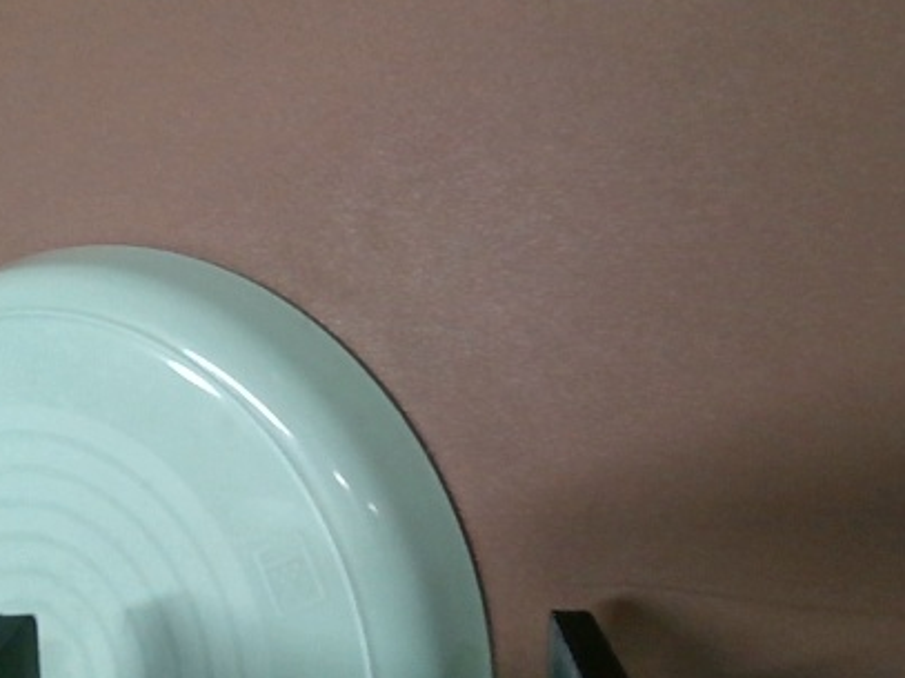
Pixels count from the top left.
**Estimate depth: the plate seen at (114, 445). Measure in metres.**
0.175 m

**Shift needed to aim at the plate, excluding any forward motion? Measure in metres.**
Left: 0.037 m, then up: 0.033 m

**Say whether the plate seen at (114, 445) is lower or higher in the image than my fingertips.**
Higher

